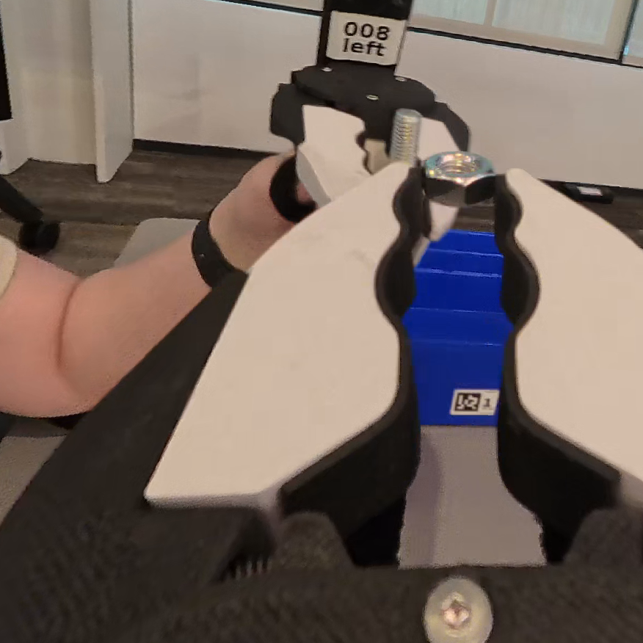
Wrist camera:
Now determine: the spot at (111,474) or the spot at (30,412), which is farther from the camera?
the spot at (30,412)
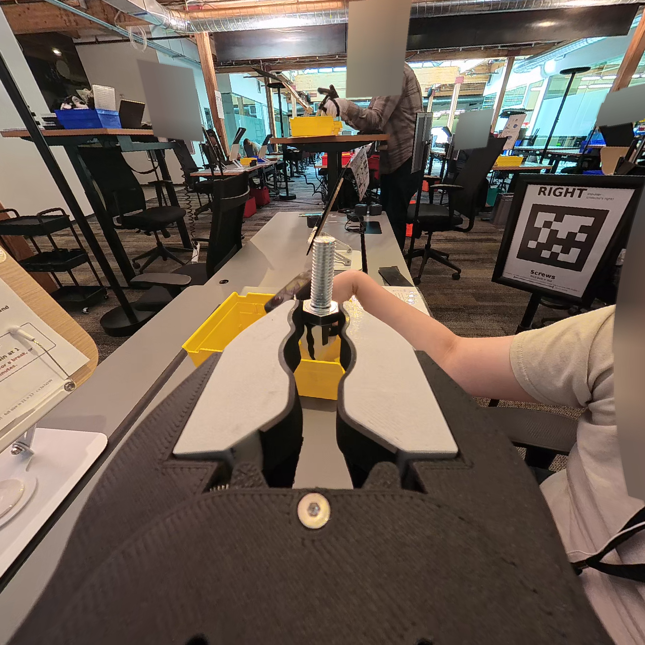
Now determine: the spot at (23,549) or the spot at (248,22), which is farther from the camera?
the spot at (248,22)
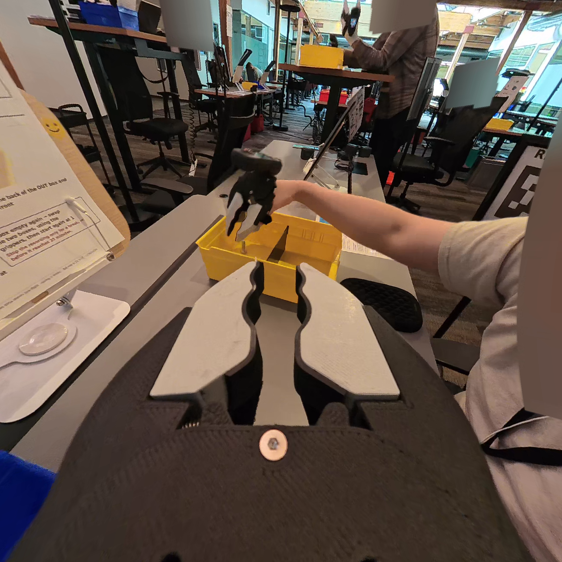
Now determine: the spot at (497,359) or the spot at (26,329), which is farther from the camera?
the spot at (26,329)
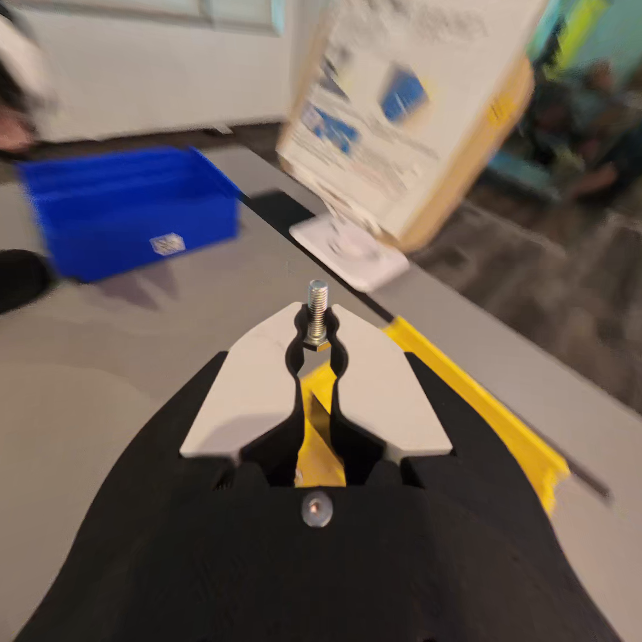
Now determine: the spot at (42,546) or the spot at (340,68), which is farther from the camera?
the spot at (340,68)
